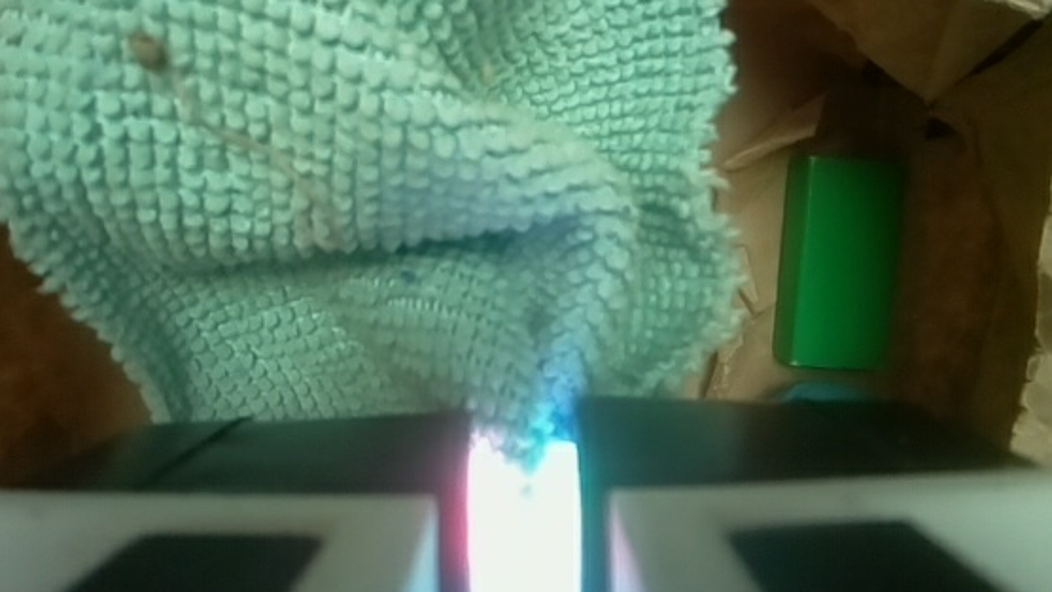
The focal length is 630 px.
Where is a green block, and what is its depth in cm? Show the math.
Pixel: (841, 243)
Edge pixels: (830, 367), (847, 159)
Size in pixels = √((847 − 830)² + (367 − 159)²) = 209 px
Actual size ≈ 6.2 cm
Distance from the camera = focal length × actual size ÷ size in pixels = 630 × 6.2 ÷ 209 = 18.7 cm
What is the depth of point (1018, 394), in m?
0.096
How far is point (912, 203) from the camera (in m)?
0.180
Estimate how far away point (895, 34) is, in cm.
12.5
